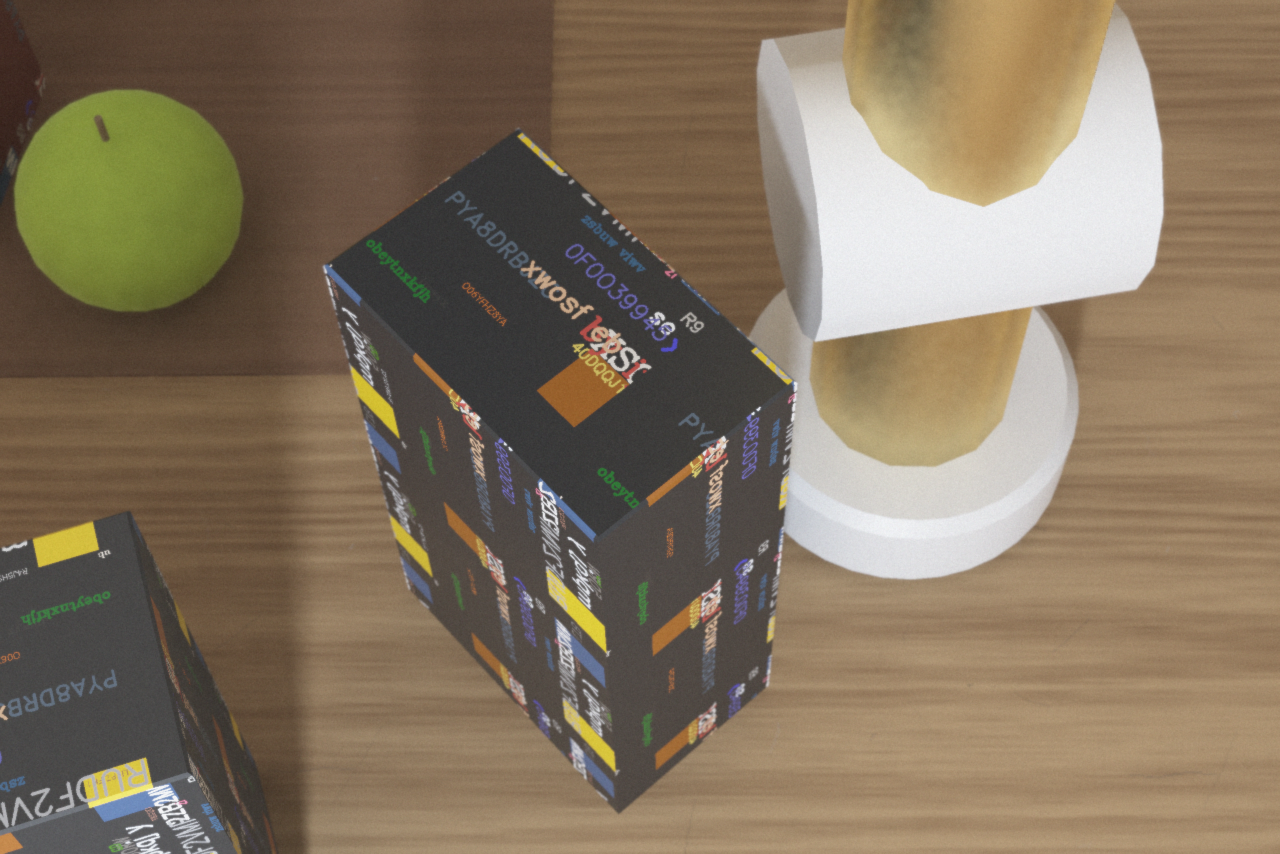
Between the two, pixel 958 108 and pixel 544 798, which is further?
pixel 544 798

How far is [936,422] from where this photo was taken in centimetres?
59.3

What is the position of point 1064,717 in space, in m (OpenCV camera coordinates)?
(0.124, 0.085, 0.614)

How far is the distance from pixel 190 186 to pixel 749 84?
0.661 feet

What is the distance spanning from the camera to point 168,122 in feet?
2.131

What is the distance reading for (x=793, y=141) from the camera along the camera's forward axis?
0.514 metres

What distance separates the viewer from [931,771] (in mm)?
607

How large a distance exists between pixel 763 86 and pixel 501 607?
0.153 m

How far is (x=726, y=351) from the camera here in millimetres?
471

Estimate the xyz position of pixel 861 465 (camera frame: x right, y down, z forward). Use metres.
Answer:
(0.065, 0.011, 0.617)

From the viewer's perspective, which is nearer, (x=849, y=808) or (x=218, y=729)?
(x=218, y=729)

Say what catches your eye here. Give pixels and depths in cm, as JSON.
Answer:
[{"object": "box", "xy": [572, 460], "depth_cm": 45.8}]

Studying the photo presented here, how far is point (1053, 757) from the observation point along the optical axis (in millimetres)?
608

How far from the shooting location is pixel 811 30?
74.3 centimetres

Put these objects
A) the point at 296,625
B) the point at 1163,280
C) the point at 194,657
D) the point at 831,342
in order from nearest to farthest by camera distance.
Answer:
the point at 194,657 → the point at 831,342 → the point at 296,625 → the point at 1163,280

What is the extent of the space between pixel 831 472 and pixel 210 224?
0.207 m

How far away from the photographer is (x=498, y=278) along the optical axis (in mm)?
482

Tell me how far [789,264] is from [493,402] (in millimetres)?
118
